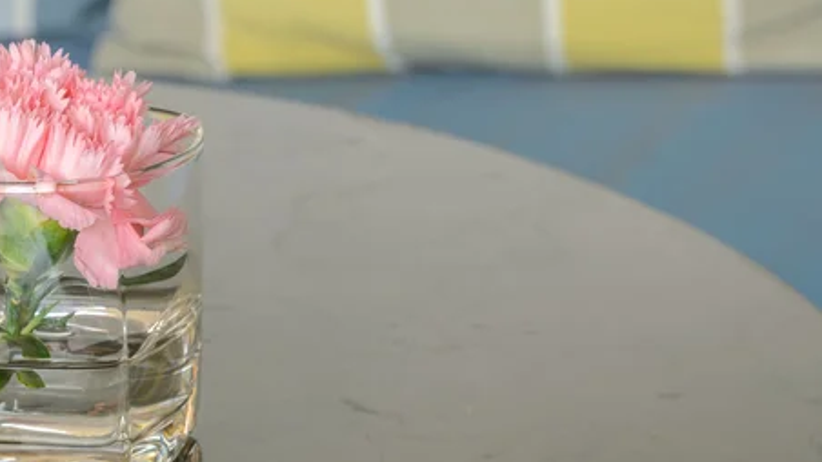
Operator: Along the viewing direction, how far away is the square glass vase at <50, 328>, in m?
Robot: 0.648 m
